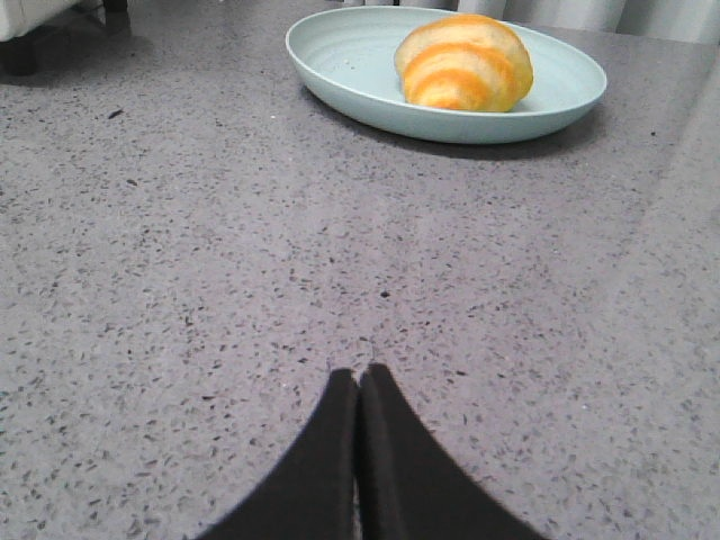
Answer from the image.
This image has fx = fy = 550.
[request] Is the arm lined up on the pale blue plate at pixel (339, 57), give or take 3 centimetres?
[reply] no
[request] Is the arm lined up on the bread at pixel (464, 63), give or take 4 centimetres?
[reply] no
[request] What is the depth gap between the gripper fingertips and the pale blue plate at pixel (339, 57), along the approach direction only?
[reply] roughly 32.6 centimetres
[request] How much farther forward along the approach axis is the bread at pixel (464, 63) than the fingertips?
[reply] roughly 22.8 centimetres
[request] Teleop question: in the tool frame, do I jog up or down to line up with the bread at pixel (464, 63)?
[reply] up
